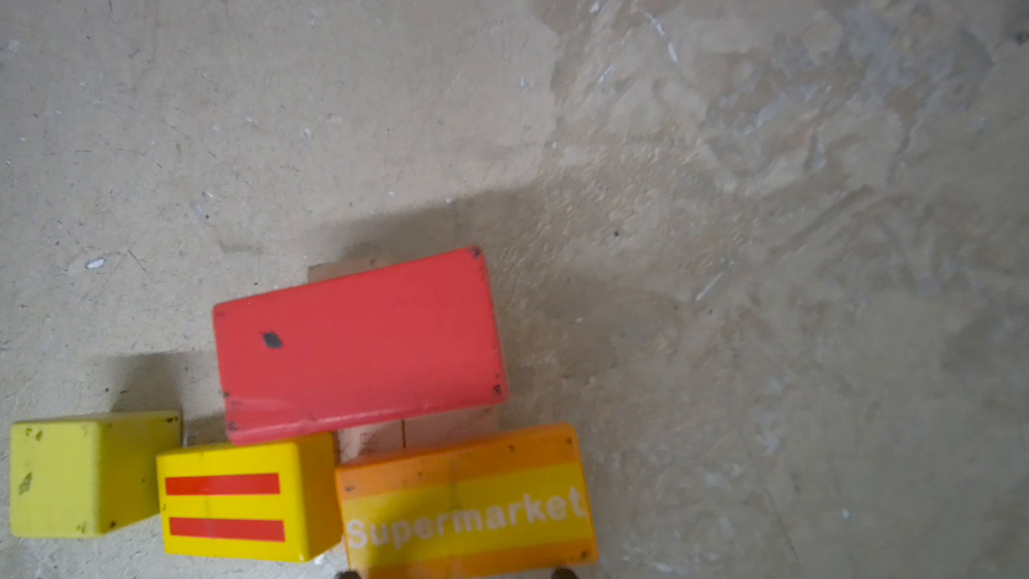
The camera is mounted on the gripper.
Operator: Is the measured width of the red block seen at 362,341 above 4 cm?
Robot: No.
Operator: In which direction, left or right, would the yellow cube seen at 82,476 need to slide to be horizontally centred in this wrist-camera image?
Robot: Right.
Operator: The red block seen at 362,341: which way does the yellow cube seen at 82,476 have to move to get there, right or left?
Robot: Right.
